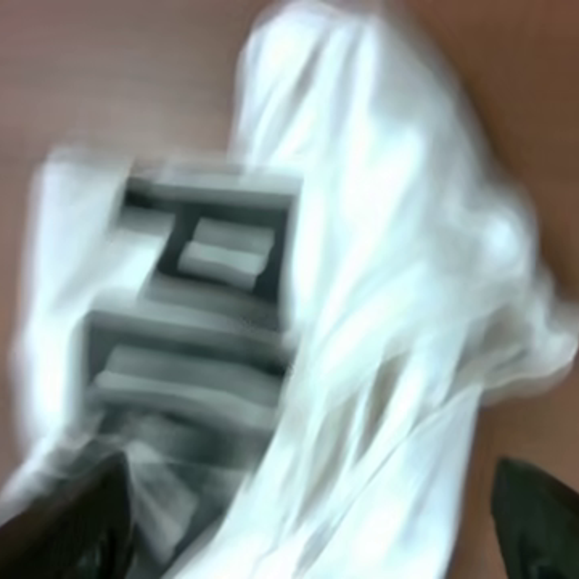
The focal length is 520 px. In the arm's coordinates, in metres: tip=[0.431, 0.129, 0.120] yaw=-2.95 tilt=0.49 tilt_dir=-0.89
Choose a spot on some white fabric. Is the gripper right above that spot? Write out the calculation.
White fabric: at (435, 330)
Where the gripper would land: (388, 391)
Gap right in the picture ≈ 0.015 m
Gap up in the picture ≈ 0.021 m
Picture right, in the arm's axes = (cos(yaw), sin(yaw)) = (cos(-2.95), sin(-2.95)) = (-0.982, -0.190)
Picture up, in the arm's axes = (-sin(yaw), cos(yaw)) = (0.190, -0.982)
Move = gap right · picture right + gap up · picture up = 0.015 · (-0.982, -0.190) + 0.021 · (0.190, -0.982) = (-0.011, -0.023) m
Target = tip + move = (0.431, 0.129) + (-0.011, -0.023) = (0.420, 0.106) m
Distance to move = √((-0.011)² + (-0.023)²) = 0.025 m
Lined up (within 0.02 m)? 0.025 ≥ 0.02, so no
